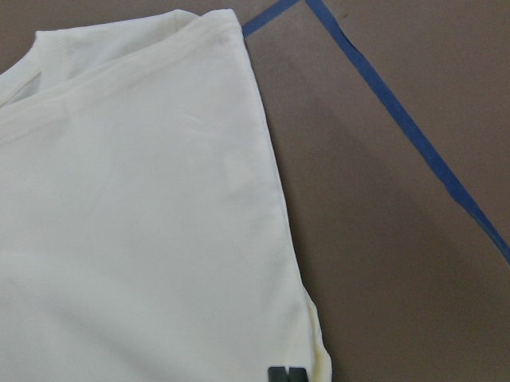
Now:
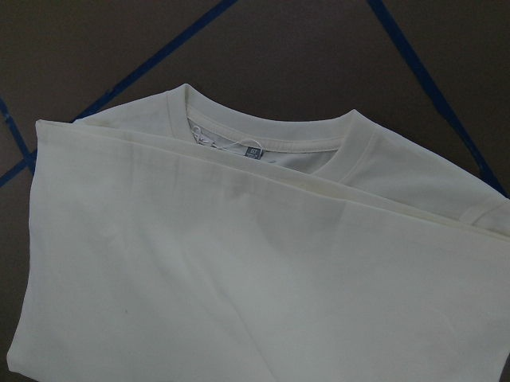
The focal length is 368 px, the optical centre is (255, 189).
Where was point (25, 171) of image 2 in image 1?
out of view
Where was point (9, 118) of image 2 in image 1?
out of view
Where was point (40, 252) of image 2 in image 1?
out of view
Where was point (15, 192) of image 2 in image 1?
out of view
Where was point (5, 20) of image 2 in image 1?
out of view
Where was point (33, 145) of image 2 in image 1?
out of view
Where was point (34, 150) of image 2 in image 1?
out of view
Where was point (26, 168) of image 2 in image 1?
out of view
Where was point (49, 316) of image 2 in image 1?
out of view
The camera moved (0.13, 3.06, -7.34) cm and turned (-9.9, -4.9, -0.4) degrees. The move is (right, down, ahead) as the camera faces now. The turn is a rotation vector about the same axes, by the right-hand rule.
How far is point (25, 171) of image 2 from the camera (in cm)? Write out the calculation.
In image 1: out of view, so can't triangulate
Estimated depth ≈ 42.4 cm
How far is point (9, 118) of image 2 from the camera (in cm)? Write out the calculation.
In image 1: out of view, so can't triangulate
Estimated depth ≈ 43.0 cm
